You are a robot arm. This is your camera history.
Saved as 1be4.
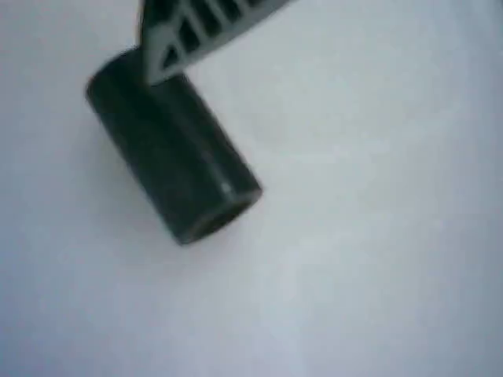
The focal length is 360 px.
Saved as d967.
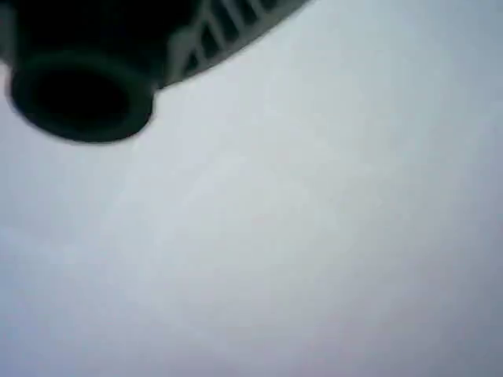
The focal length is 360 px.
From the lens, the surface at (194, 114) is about 25.0 cm away.
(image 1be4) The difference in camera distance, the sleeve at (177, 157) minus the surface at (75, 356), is -7.1 cm.
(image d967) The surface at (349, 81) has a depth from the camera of 25.7 cm.
